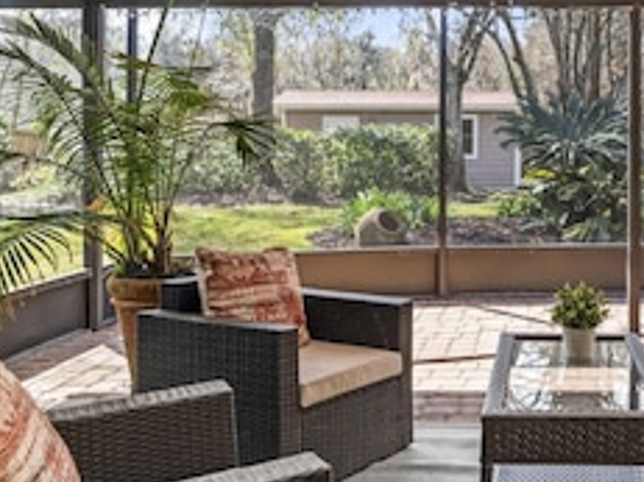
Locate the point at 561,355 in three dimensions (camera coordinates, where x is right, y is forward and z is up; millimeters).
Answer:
(930, 2943, -443)

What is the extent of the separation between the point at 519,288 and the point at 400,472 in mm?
3892

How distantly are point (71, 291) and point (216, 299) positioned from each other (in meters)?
3.03

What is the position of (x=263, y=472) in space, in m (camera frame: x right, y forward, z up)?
(-0.09, 1.59, -0.43)

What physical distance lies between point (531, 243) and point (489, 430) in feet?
16.4

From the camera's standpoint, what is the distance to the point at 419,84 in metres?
7.15

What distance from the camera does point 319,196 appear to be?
7.31m

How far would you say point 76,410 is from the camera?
80.6 inches

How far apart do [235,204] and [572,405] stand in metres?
5.17

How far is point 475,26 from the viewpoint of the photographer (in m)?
7.30

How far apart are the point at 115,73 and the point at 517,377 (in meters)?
4.88

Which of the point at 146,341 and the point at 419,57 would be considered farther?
the point at 419,57

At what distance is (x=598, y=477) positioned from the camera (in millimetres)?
2466

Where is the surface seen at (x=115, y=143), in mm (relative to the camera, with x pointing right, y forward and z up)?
(-884, 3915, 463)

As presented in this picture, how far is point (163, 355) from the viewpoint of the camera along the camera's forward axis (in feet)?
10.1

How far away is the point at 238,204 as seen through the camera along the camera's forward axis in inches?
287

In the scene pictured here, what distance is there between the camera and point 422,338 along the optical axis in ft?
17.1

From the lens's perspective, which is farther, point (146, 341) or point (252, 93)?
point (252, 93)

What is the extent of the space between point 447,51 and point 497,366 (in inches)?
166

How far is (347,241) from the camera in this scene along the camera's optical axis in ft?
23.3
